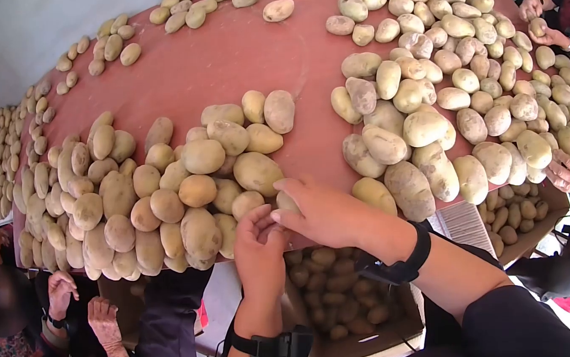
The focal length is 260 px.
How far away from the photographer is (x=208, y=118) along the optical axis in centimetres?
43.9

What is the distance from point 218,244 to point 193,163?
123mm

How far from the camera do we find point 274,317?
29.7cm

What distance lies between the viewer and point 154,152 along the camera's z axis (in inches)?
16.26

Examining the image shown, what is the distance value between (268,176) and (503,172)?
40.8 centimetres

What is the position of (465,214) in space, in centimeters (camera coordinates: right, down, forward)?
(45.2, 10.2, 54.2)

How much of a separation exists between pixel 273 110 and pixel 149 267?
0.33 m

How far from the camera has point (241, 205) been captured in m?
0.38

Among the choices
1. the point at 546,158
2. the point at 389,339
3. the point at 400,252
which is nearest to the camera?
the point at 400,252

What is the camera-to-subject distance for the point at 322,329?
0.61 meters

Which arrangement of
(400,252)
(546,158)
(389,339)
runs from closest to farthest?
(400,252)
(546,158)
(389,339)

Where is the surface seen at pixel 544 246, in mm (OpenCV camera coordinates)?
(1000, 311, 617)

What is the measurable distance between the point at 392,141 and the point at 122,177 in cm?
44.7

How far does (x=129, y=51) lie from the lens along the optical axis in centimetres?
53.8

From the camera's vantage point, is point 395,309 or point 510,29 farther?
point 395,309

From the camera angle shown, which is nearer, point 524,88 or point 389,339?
point 524,88

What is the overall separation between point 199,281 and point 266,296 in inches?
15.43

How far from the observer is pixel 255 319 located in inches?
11.32

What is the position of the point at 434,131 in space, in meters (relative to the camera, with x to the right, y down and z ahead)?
(0.223, -0.070, 0.339)

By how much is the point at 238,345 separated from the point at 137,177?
30.1 centimetres

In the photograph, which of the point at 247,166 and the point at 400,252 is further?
the point at 247,166

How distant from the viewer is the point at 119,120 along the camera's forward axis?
0.54 meters

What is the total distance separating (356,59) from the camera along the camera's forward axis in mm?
414
